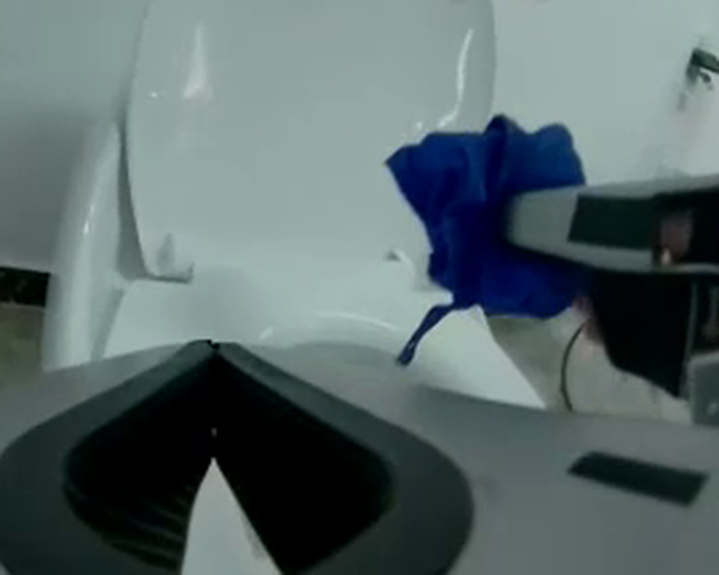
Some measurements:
Is the spot at (68, 175) in front of the spot at (225, 172), as seen from the camera? Answer yes or no.
No
What's the camera's distance to the spot at (292, 132)?
33 cm
What is the distance between the camera and the spot at (199, 260)?
32 cm
